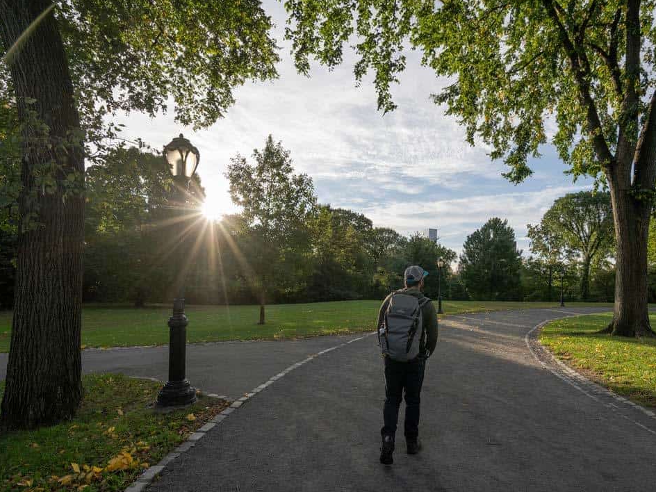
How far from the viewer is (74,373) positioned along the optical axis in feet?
17.0

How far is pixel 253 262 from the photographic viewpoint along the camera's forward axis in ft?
55.1

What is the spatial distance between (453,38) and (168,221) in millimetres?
10576

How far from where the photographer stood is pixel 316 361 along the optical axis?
29.3ft

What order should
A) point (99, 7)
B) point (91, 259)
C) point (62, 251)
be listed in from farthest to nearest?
point (91, 259)
point (99, 7)
point (62, 251)

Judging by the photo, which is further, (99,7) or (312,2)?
(312,2)

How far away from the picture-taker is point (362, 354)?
32.6 ft

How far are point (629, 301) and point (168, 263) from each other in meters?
34.9

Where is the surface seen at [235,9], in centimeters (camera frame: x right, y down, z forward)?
(-209, -528, 777)

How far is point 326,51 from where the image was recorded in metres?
9.69

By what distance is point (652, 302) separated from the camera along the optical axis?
47.4 m

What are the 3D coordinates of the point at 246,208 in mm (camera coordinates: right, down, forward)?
(-4012, -1834, 16931)

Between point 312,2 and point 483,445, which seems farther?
point 312,2

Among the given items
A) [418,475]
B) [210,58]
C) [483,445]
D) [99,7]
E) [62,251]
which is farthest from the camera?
[210,58]

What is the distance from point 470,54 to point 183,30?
352 inches

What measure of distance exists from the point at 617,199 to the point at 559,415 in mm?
10906

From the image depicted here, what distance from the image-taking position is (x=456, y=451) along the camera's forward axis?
402 centimetres

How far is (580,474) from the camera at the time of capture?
360 centimetres

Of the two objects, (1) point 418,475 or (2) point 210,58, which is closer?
(1) point 418,475

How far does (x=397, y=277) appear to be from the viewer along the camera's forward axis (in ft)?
152

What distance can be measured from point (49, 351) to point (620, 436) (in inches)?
305

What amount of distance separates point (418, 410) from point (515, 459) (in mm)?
1150

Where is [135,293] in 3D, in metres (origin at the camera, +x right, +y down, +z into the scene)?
(-20.84, 5.16, 37.09)
